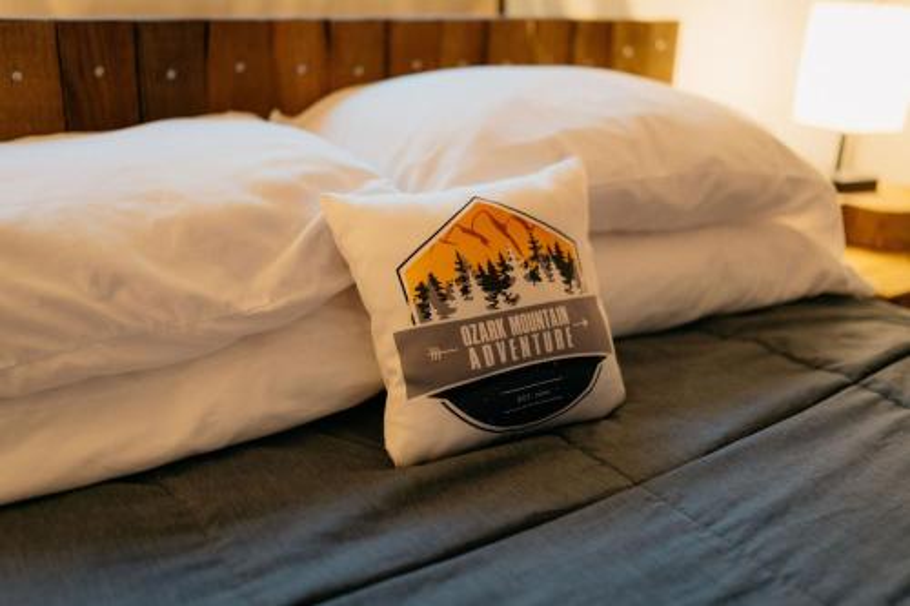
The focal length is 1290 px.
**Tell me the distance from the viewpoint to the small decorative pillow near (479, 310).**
124.9 cm

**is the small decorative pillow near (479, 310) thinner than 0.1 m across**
No

